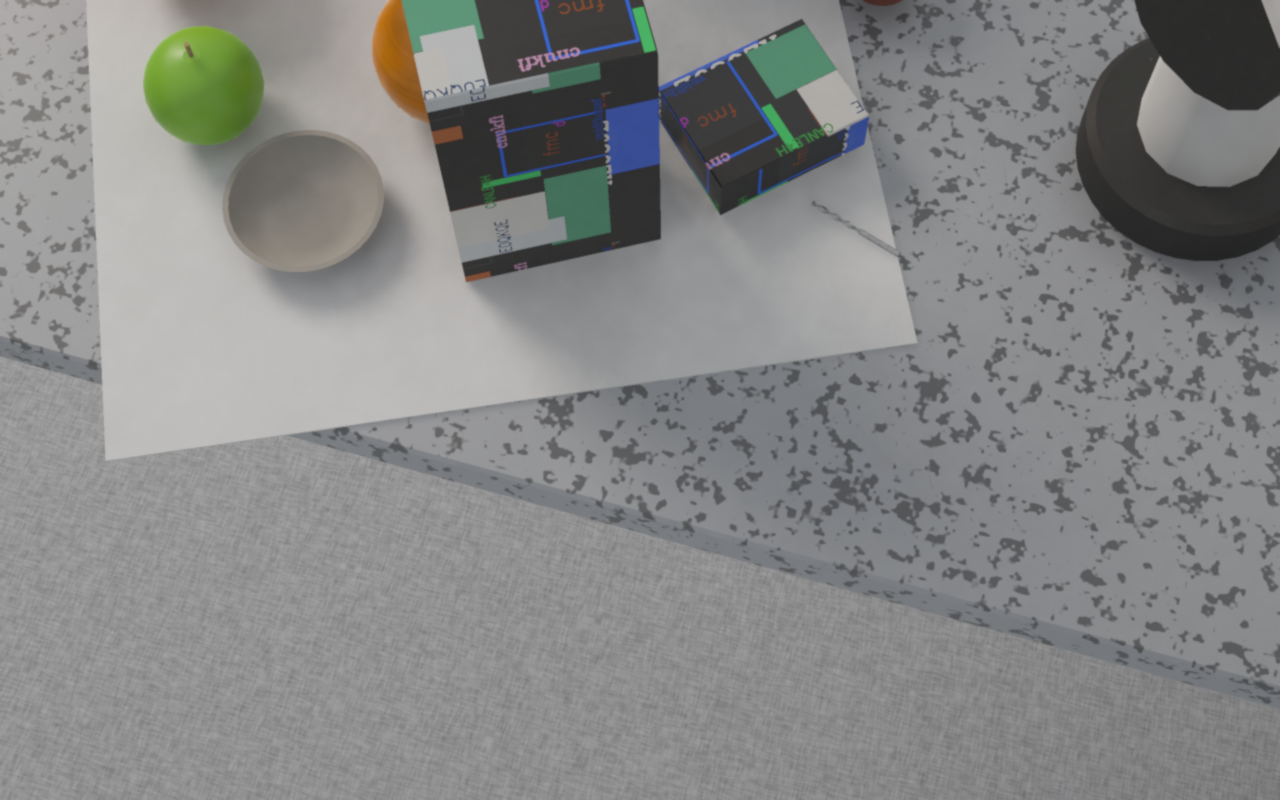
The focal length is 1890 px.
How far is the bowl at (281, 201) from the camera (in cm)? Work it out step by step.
True size ≈ 8.1 cm
Edge pixels: (223, 201), (383, 201)
Size in pixels = 383 − 223 = 160 px
Distance = focal length × true size / size in pixels = 1890 × 8.1 / 160 = 95.7 cm
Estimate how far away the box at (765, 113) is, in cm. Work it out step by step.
True size ≈ 9.0 cm
Edge pixels: (682, 154), (841, 76)
Size in pixels = √((841 − 682)² + (154 − 76)²) = 177 px
Distance = focal length × true size / size in pixels = 1890 × 9.0 / 177 = 96.1 cm
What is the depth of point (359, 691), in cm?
174.4
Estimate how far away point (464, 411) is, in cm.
93.0
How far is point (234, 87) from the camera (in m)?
0.95
